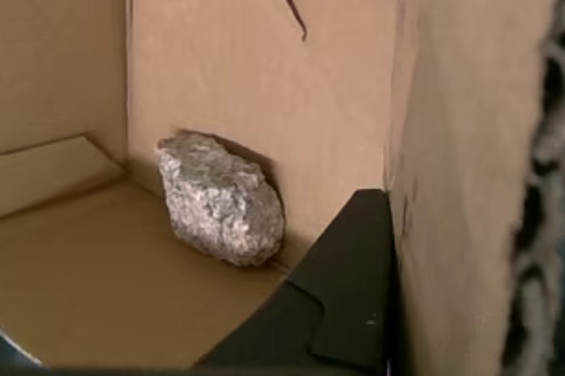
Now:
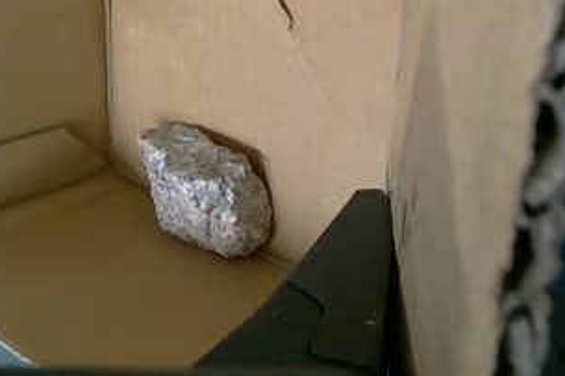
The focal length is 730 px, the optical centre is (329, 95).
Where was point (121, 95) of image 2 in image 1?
[139, 104]
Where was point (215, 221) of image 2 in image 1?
[228, 229]
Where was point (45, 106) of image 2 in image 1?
[65, 113]
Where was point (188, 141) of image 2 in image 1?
[203, 150]
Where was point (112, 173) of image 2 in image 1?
[129, 182]
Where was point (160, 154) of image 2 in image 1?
[175, 163]
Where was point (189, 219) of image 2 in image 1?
[203, 227]
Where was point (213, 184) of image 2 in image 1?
[226, 192]
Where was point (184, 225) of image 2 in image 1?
[197, 233]
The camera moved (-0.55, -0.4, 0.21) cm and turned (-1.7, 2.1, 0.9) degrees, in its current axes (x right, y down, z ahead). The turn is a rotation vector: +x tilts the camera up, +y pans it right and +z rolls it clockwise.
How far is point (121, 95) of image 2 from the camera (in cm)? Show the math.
Match in image 1: (139, 104)
Lens distortion: small
Corrected for the turn = (139, 104) rotated by (1.7, -2.1, -0.9) degrees = (110, 86)
Shift in x = 110 - 121 = -11 px
Pixels from centre = 110 - 329 = -219 px
Depth = (focal length * move right - pixels from centre * move ahead) / shift = (730 * (-0.55) - (-219) * 0.21) / (-11) = (-401.5 - (-45.99)) / (-11) = -355.51 / (-11) = 32.3 cm
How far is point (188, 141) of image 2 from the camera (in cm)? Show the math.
Match in image 1: (203, 150)
Lens distortion: small
Corrected for the turn = (203, 150) rotated by (1.7, -2.1, -0.9) degrees = (176, 131)
Shift in x = 176 - 188 = -12 px
Pixels from centre = 176 - 329 = -153 px
Depth = (focal length * move right - pixels from centre * move ahead) / shift = (730 * (-0.55) - (-153) * 0.21) / (-12) = (-401.5 - (-32.13)) / (-12) = -369.37 / (-12) = 30.8 cm
